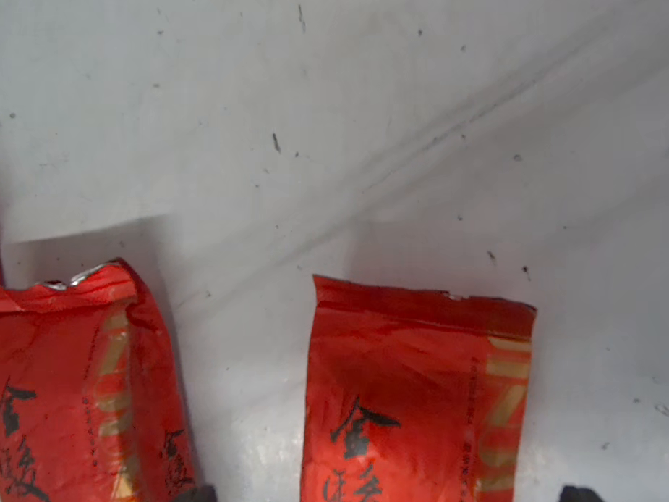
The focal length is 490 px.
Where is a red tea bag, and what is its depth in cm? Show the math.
Position in the image: (416, 359)
Opposite edges: (302, 470), (512, 489)
Size in pixels = sqrt((512 - 302)^2 + (489 - 470)^2) = 211 px
Actual size: about 4.9 cm
Distance from the camera = focal length * actual size / size in pixels = 490 * 4.9 / 211 = 11.4 cm
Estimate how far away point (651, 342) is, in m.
0.12
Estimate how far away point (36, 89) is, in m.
0.15
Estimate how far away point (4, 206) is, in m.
0.16
